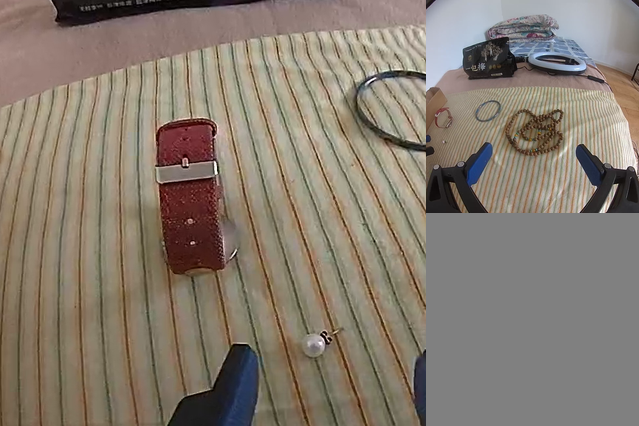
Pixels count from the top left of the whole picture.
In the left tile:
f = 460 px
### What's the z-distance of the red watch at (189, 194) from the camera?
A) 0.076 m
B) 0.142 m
B

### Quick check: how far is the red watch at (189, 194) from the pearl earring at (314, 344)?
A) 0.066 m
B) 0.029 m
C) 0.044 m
A

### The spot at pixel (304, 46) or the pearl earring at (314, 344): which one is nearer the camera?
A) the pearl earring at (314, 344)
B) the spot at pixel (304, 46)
A

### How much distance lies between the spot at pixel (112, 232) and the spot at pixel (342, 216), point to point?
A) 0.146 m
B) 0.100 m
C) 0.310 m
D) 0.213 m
B

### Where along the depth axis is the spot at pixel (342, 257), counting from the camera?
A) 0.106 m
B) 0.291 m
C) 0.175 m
C

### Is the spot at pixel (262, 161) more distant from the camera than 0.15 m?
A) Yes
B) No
A

